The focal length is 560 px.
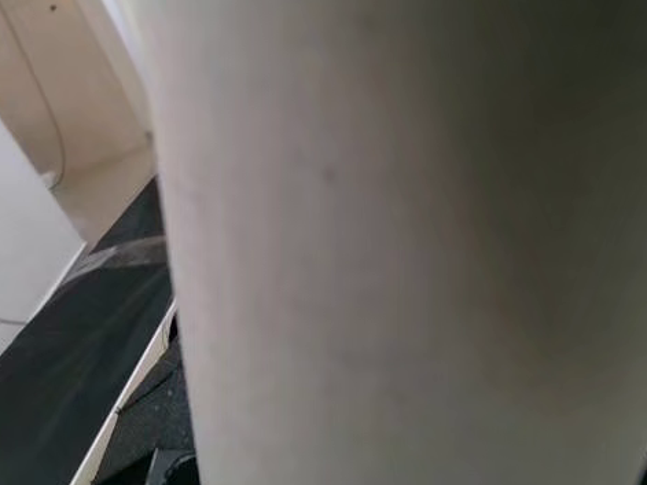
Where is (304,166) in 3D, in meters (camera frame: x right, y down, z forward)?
(-0.002, -0.006, 0.046)

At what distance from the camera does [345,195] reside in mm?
46

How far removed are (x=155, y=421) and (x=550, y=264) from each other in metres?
0.051

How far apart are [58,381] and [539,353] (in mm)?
558

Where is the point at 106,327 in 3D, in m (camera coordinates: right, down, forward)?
(-0.226, 0.089, 0.573)

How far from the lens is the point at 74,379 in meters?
0.515

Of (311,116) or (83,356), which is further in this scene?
(83,356)

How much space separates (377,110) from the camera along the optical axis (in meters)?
0.044

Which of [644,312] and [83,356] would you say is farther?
[83,356]

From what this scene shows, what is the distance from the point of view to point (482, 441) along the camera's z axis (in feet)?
0.181

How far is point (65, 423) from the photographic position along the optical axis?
467 mm

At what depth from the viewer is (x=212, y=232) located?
52mm

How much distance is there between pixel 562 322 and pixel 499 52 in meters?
0.024

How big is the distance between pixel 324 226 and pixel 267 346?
1.5 centimetres

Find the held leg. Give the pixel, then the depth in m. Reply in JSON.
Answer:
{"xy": [407, 228], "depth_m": 0.046}

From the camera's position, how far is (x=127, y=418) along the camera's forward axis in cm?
7.4

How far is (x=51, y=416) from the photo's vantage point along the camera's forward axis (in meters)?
0.480
